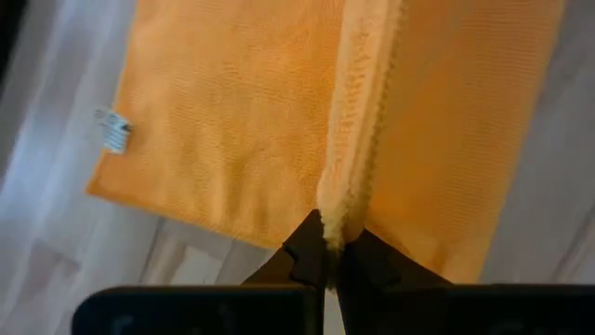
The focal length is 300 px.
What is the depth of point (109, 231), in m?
0.20
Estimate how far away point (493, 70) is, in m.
0.14
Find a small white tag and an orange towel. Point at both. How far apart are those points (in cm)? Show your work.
Small white tag: at (114, 125), depth ≈ 18.9 cm
Orange towel: at (234, 85), depth ≈ 17.1 cm
Gap across the image ≈ 8.3 cm
Depth gap = 18.9 − 17.1 = 1.8 cm
Total distance = √(gap across the image² + depth gap²) = √(8.3² + 1.8²) = 8.5 cm
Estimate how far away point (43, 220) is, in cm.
20.3
